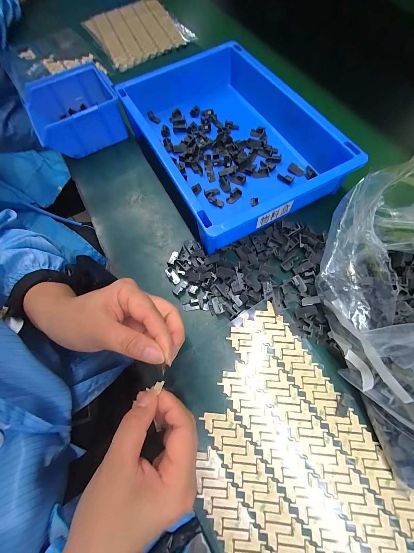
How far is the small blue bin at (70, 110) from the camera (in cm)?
38.7
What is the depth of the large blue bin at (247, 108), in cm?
34.2
